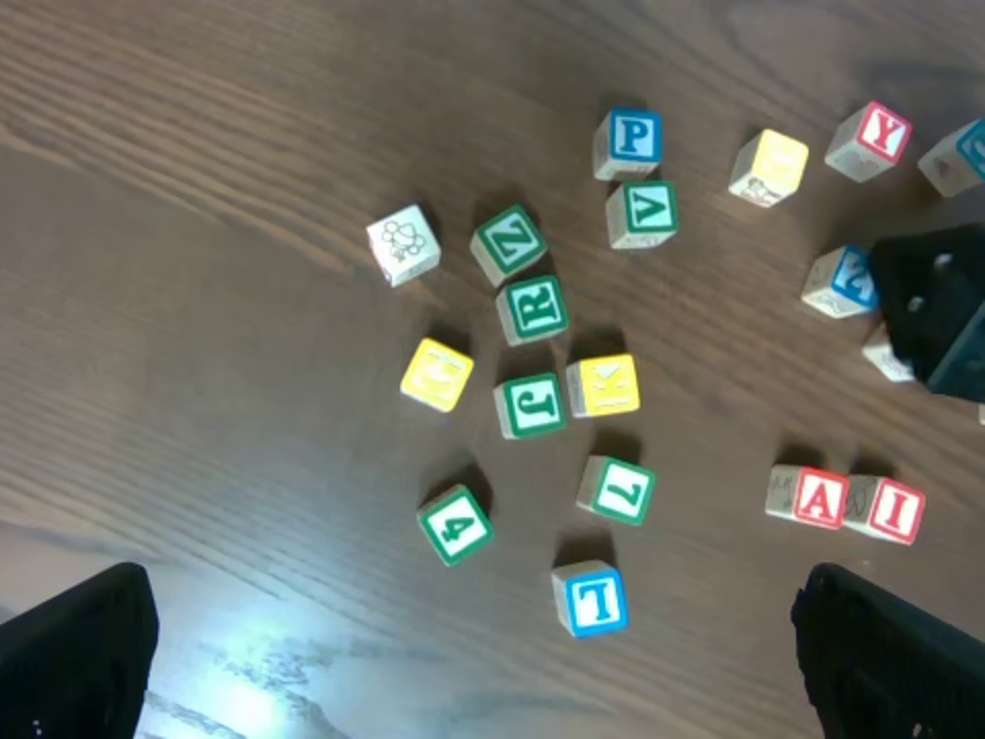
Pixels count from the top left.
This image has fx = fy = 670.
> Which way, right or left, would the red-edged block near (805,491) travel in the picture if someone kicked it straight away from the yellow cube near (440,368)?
right
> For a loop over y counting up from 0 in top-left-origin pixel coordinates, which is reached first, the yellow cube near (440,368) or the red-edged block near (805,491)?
the yellow cube
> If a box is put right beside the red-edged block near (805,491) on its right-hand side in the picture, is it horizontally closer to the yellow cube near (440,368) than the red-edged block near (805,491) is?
no
